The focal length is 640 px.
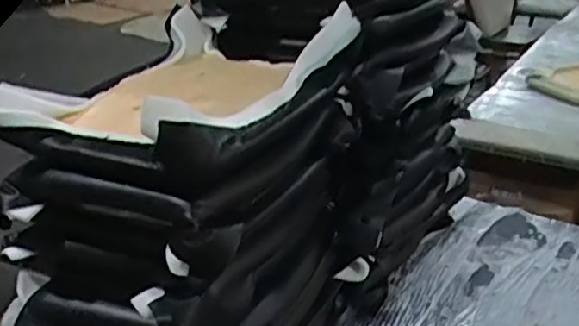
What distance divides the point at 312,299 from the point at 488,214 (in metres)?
0.645

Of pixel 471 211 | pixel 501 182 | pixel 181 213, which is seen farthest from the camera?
pixel 501 182

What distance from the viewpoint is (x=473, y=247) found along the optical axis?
157.7 centimetres

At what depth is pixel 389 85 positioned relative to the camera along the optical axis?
1201 mm

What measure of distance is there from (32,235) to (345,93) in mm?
611

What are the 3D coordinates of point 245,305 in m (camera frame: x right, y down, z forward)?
(-0.072, 0.237, 1.056)

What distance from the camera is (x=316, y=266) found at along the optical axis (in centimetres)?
129.7

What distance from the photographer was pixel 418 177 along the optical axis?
1368 mm

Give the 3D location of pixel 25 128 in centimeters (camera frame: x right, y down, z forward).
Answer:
(-42.6, -5.6, 103.7)

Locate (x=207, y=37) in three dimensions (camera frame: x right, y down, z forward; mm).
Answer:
(-169, -258, 1318)

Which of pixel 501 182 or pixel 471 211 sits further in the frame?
pixel 501 182

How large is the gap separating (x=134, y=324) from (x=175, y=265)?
198mm

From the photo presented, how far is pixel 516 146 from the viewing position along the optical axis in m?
2.330

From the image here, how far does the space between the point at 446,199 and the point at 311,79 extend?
722mm

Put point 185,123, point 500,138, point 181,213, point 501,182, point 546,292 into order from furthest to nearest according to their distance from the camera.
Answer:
point 501,182 > point 500,138 > point 546,292 > point 181,213 > point 185,123

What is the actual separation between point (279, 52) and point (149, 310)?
2.009 feet

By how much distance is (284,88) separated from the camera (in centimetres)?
105.0

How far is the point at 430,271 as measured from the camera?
149.9cm

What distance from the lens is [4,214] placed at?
3.463 feet

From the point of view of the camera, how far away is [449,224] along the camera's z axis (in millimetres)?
1670

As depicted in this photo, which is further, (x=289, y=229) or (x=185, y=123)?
(x=289, y=229)

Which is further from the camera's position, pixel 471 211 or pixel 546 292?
pixel 471 211

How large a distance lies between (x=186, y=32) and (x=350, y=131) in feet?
1.281
